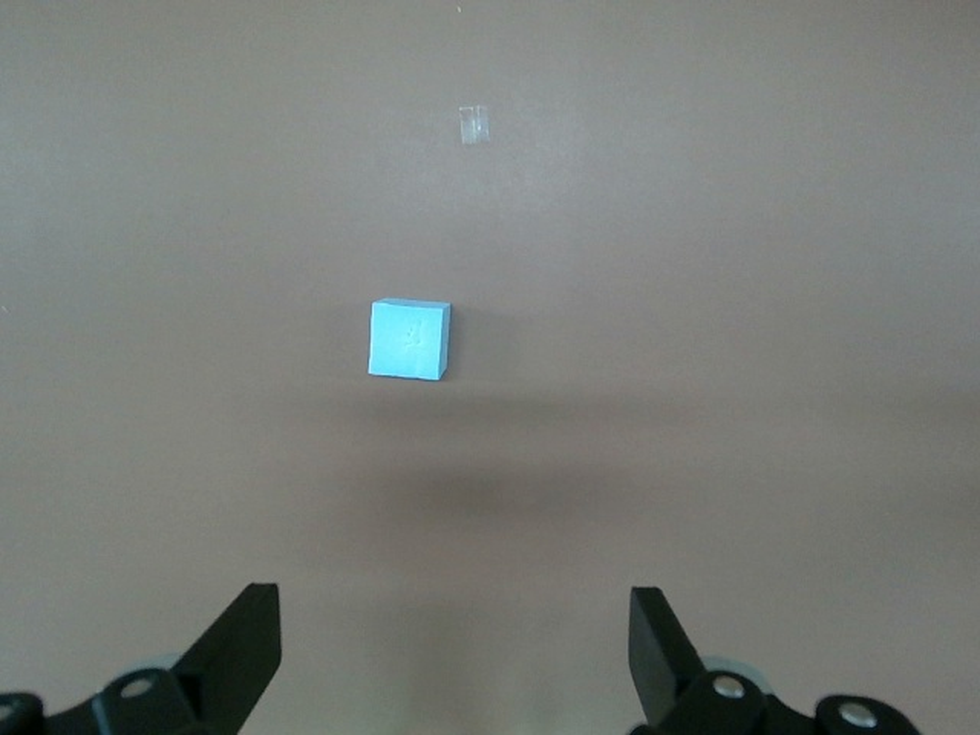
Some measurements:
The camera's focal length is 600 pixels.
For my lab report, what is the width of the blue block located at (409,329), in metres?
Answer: roughly 0.064 metres
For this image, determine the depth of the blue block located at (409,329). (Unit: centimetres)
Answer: Depth: 49.4 centimetres.
